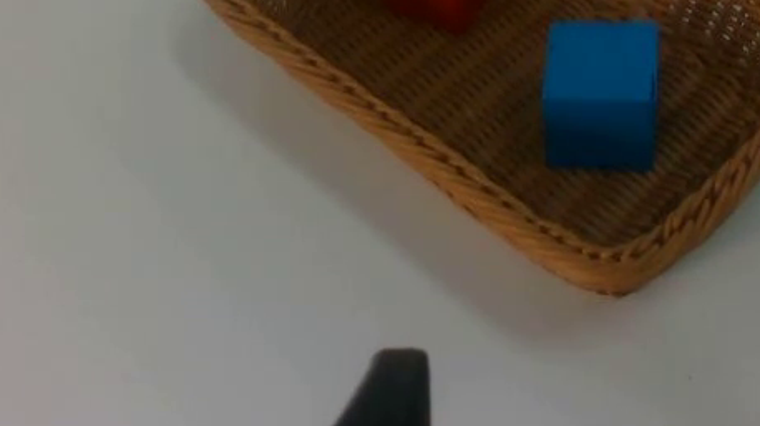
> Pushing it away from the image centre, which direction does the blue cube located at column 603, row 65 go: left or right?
right
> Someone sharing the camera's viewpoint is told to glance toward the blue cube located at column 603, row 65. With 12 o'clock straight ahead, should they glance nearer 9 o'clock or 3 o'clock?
3 o'clock
